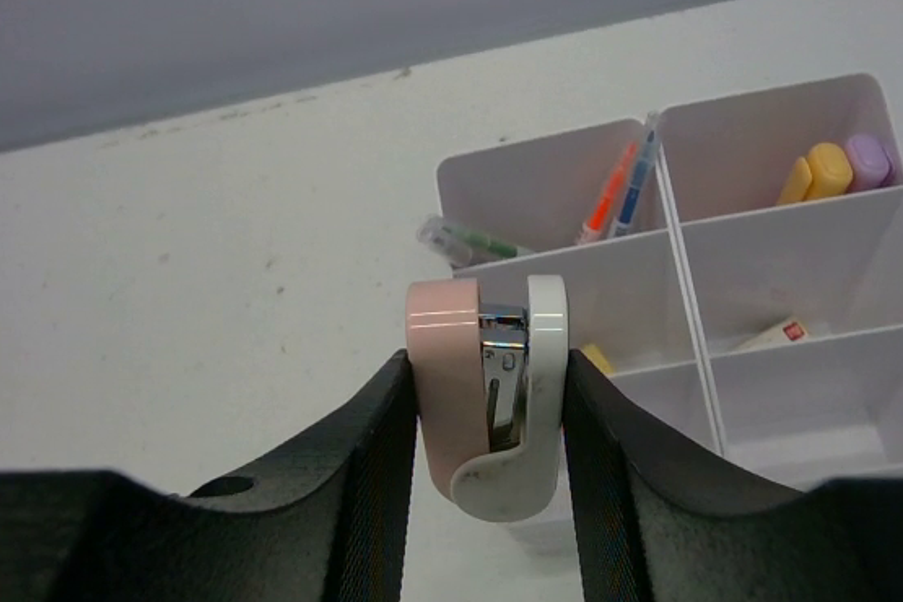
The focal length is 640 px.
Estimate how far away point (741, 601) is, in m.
0.05
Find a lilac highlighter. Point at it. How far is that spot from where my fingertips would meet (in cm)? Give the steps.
Where the fingertips would meet: pixel (490, 355), depth ≈ 14.9 cm
Lilac highlighter: pixel (871, 166), depth ≈ 25.7 cm
Ahead = object depth − fingertip depth = 25.7 − 14.9 = 10.8 cm
Right of the fingertips ≈ 15.4 cm
Down from the fingertips ≈ -6.3 cm
Total distance = √(ahead² + right² + down²) = √(10.8² + 15.4² + (-6.3)²) = 19.8 cm
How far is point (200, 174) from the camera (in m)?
0.51
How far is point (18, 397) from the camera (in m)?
0.43
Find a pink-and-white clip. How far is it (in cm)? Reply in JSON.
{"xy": [488, 365], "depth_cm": 14.0}
